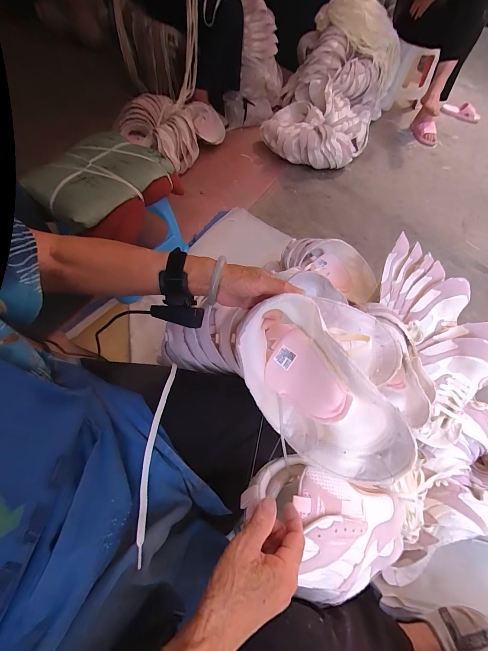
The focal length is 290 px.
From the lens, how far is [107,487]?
1.037 ft

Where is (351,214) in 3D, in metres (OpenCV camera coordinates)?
(0.471, -0.488, 1.272)

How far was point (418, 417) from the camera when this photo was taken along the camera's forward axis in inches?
20.74

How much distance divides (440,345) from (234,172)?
1144mm

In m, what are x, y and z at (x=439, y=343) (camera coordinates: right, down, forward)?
(0.385, 0.036, 0.571)

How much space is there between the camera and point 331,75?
1.376 metres

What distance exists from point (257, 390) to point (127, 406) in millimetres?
177

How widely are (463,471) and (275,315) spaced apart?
2.000ft

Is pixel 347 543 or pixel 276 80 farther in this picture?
pixel 276 80

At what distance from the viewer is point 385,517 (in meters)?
0.413

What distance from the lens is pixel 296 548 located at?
0.922 ft

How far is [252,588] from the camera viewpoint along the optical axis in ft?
0.797

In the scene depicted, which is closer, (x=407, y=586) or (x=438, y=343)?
(x=438, y=343)

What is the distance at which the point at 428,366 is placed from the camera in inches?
22.70

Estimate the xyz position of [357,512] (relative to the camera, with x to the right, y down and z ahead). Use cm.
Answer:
(14.8, 24.3, 37.6)

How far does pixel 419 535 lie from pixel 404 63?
2.191 meters

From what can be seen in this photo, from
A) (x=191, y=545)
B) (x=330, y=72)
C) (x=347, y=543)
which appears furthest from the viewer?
(x=330, y=72)

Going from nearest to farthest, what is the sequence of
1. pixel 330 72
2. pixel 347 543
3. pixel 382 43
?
pixel 347 543 → pixel 330 72 → pixel 382 43

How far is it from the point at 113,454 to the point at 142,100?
158.2 centimetres

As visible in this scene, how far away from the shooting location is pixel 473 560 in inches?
26.84

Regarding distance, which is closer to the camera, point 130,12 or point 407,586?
point 407,586

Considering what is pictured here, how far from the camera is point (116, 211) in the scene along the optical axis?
69.1cm

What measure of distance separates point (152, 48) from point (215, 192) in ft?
3.490
